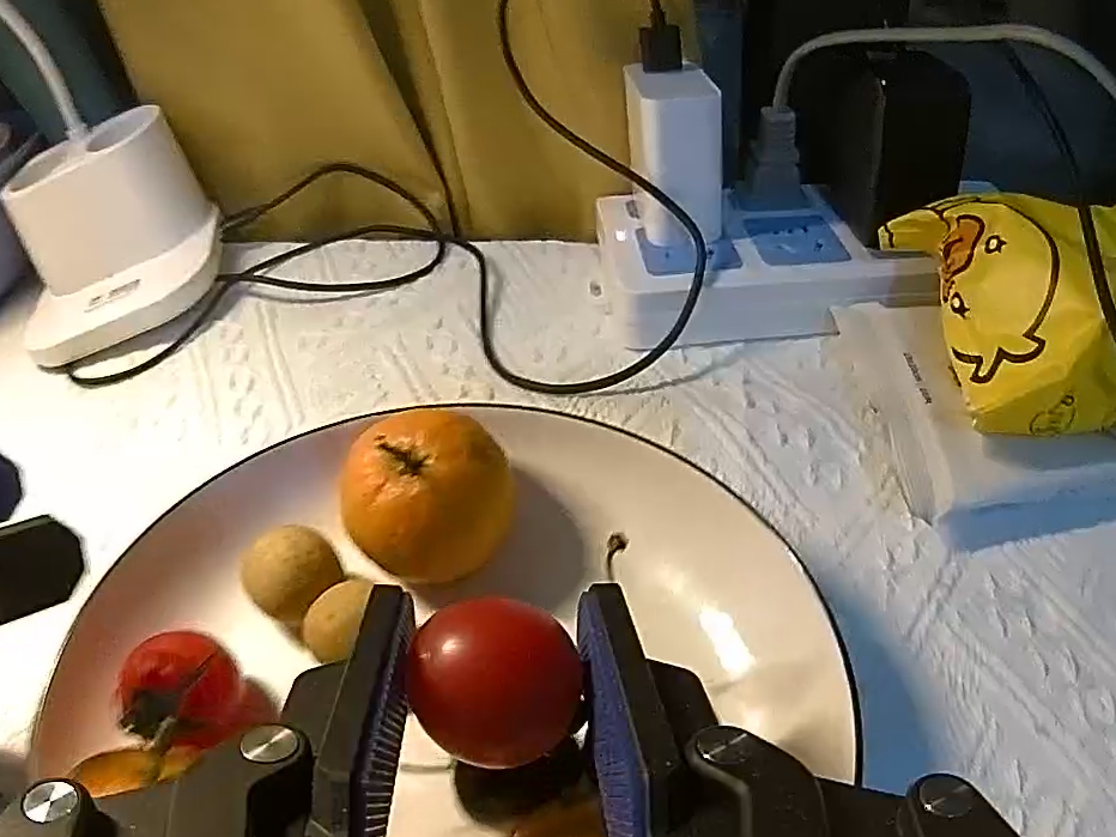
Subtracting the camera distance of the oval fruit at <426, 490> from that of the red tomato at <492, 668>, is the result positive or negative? Negative.
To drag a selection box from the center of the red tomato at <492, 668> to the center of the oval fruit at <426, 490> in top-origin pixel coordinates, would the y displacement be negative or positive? Negative.
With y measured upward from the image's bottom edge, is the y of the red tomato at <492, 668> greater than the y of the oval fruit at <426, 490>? No.
